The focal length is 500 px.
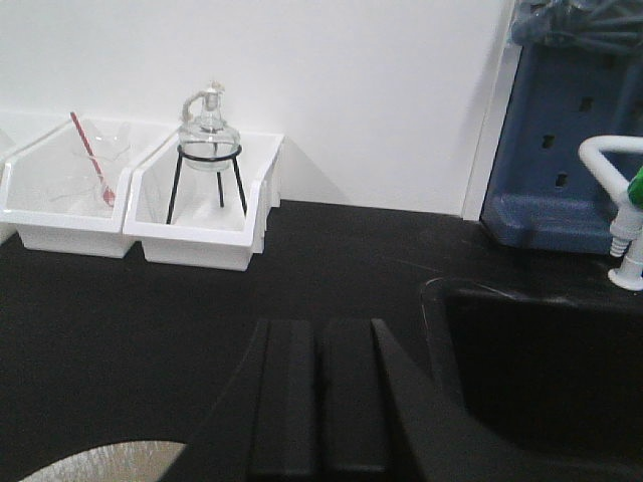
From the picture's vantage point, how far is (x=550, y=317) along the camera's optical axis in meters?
0.61

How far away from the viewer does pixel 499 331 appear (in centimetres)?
62.7

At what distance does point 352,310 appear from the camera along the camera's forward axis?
57.6 centimetres

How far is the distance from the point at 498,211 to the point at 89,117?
0.63 meters

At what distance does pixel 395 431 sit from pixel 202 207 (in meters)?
0.71

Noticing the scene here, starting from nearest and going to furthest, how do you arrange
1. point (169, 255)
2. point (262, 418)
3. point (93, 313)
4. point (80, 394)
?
point (262, 418) < point (80, 394) < point (93, 313) < point (169, 255)

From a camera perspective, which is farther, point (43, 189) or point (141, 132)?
point (141, 132)

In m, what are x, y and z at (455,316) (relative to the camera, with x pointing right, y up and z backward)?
(0.168, -0.113, -0.617)

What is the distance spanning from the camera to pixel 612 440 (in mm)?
693

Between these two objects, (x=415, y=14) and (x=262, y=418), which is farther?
(x=415, y=14)

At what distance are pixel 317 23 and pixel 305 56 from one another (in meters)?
0.05

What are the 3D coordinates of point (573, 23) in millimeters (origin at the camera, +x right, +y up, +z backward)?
(285, 228, -564)

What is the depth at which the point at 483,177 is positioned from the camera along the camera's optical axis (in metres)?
0.75

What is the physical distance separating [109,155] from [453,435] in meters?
0.76

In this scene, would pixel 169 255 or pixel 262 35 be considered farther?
pixel 262 35

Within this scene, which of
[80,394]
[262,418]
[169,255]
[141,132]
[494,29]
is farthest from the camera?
[141,132]

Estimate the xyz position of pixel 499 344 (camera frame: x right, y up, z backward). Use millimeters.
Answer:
(229, -152, -637)

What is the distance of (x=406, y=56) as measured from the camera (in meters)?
0.69

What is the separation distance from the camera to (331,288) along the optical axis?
60.7 centimetres

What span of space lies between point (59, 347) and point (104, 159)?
1.061ft

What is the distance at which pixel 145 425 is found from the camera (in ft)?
1.40

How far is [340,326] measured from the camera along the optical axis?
0.11m

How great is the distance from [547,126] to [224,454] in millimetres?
716
